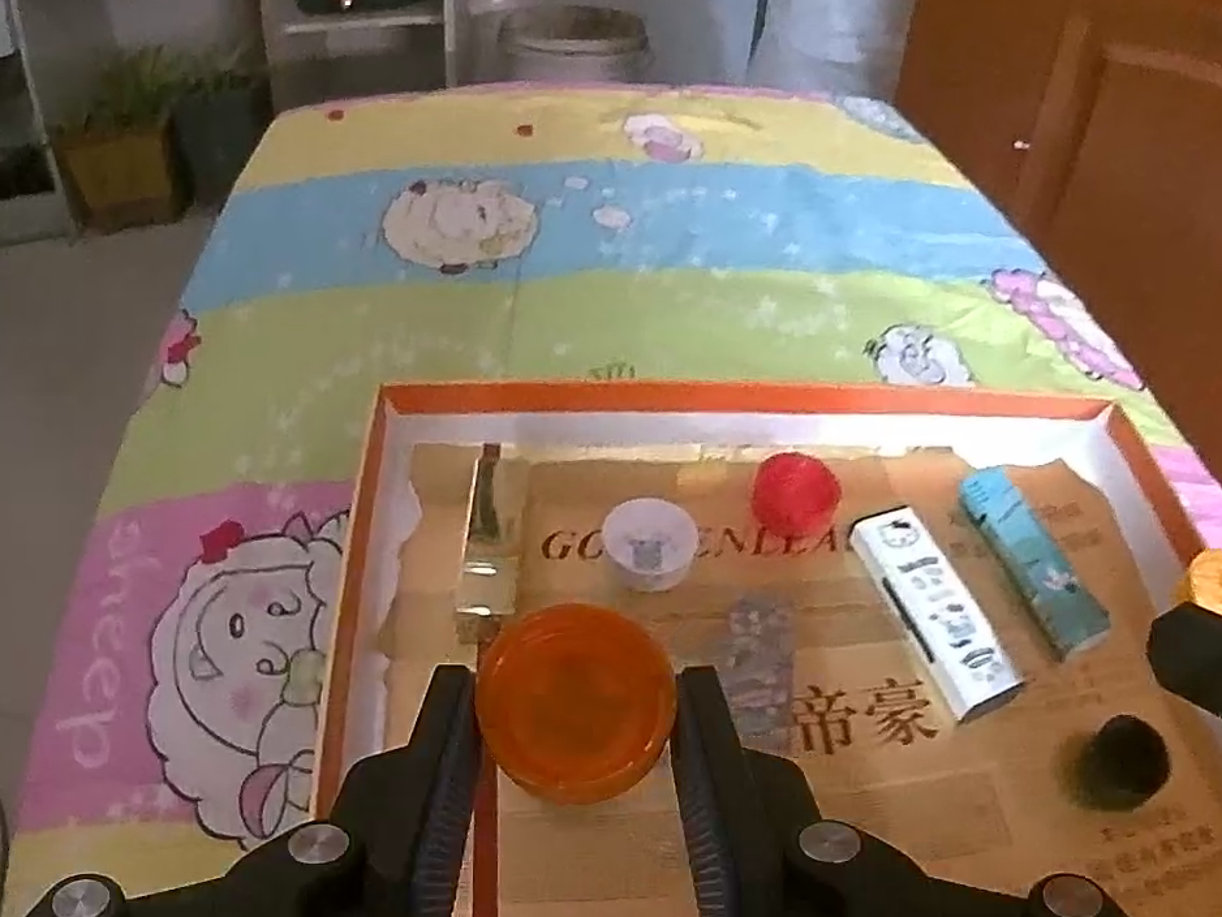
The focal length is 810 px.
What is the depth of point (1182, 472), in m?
0.31
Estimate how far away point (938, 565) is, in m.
0.25
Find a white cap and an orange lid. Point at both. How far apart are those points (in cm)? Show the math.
White cap: at (648, 543), depth: about 25.3 cm
Orange lid: at (577, 702), depth: about 11.7 cm
Difference in the image plane: about 2.5 cm
Depth difference = 25.3 - 11.7 = 13.6 cm
Distance = sqrt(difference in the image plane^2 + depth difference^2) = sqrt(2.5^2 + 13.6^2) = 13.8 cm
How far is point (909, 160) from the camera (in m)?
0.51
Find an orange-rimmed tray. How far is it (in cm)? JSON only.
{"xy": [726, 399], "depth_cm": 28.3}
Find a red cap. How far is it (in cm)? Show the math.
Location: (796, 494)
Edge pixels: (754, 479), (835, 510)
Span in the image = sqrt((835 - 754)^2 + (510 - 479)^2) = 87 px
True span: about 3.1 cm
Depth = focal length * true span / span in the image = 810 * 3.1 / 87 = 28.9 cm
